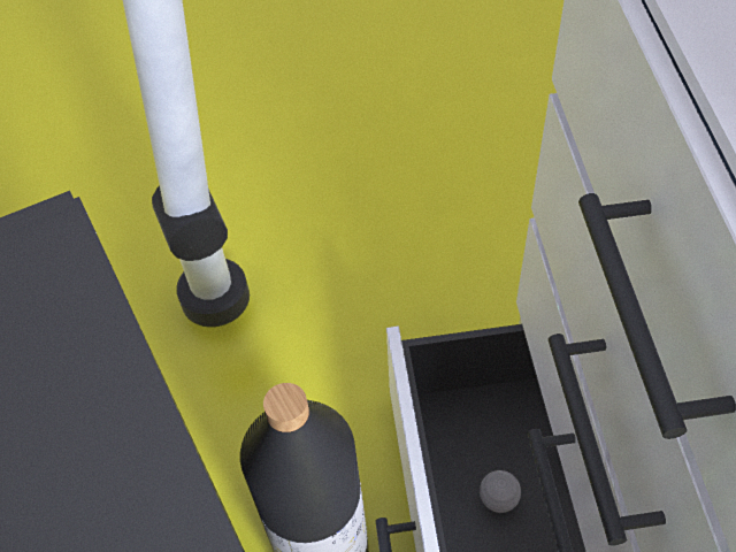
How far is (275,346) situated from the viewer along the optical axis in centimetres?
100.3

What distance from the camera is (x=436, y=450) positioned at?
35.65 inches

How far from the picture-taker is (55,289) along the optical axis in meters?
0.493

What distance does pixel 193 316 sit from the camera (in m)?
1.008

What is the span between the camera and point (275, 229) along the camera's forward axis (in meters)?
1.104

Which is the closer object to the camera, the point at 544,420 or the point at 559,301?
the point at 559,301

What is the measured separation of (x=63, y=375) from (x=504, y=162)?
797 mm

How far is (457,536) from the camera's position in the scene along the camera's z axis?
852mm

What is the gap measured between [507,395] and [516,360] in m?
0.047

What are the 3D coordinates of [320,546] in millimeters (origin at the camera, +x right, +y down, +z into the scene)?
(-39, 221, 720)

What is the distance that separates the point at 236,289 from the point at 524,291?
361 mm

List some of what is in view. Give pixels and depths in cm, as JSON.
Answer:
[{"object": "bottle", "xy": [304, 475], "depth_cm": 63.6}, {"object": "ball", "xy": [500, 491], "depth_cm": 83.6}]

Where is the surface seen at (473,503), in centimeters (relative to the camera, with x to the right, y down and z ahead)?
(10.4, 22.4, 87.0)

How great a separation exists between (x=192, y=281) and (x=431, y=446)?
318 millimetres

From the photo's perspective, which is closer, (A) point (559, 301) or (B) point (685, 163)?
(B) point (685, 163)

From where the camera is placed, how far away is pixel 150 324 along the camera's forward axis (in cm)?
102.8

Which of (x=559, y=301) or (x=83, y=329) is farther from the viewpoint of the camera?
(x=559, y=301)

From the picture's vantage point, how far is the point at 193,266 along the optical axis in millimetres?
952
